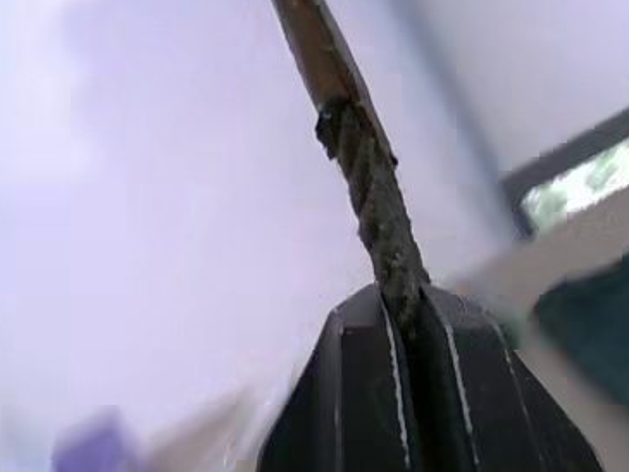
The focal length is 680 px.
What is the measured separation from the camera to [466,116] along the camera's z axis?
2.500ft

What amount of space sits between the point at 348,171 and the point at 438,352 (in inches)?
1.21

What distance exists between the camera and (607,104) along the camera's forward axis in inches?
29.37

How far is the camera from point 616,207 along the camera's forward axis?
51.1cm

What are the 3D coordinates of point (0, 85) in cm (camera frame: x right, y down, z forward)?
(-35.2, -16.9, 78.3)

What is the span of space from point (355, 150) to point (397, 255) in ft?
0.053

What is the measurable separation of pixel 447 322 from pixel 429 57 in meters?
0.716

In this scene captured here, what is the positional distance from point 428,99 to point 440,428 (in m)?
0.723

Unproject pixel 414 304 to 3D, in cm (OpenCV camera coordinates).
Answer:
(1.3, 0.9, 8.6)

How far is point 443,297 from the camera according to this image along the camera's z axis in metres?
0.086

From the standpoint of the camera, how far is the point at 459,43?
749mm

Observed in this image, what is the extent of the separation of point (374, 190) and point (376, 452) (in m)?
0.040

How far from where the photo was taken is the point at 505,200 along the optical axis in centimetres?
77.8

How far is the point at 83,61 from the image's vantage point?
77.6 cm

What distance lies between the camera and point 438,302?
0.084 m

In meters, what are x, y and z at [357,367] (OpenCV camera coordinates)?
(0.005, 0.014, 0.073)

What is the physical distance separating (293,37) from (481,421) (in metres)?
0.067

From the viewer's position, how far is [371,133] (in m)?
0.096
